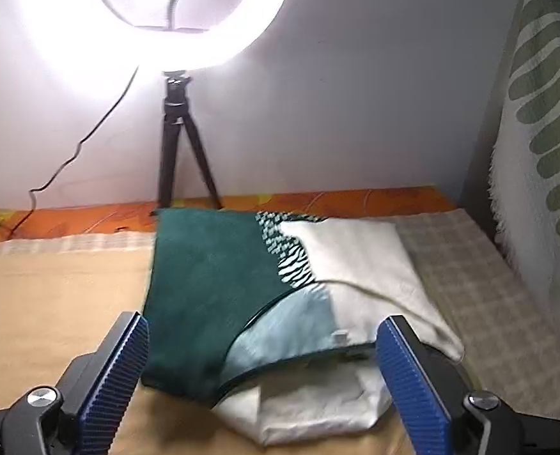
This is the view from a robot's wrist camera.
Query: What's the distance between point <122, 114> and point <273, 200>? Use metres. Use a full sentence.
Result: A straight line from point <122, 114> to point <273, 200> would be 0.259m long.
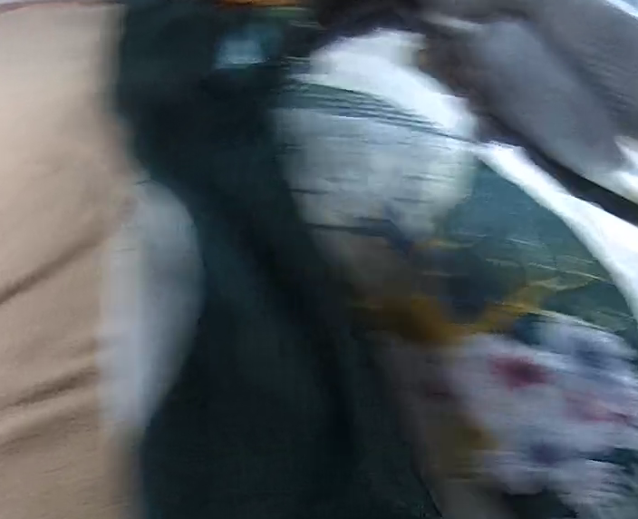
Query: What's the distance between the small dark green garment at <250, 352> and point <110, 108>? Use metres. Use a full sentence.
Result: A straight line from the small dark green garment at <250, 352> to point <110, 108> would be 0.205m long.
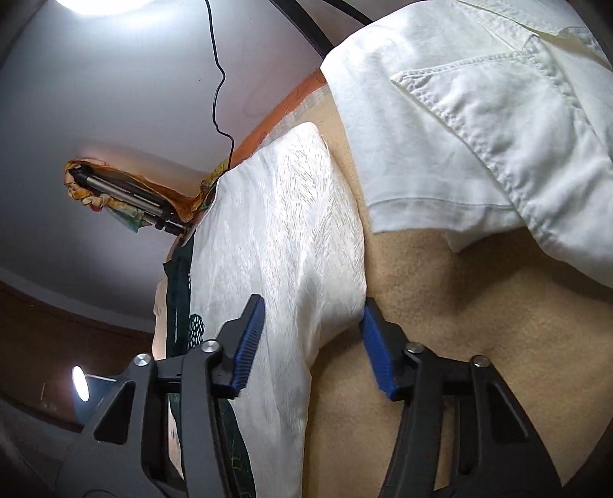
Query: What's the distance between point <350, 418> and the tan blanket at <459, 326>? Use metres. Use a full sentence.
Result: A straight line from point <350, 418> to the tan blanket at <459, 326> would be 0.077m long.
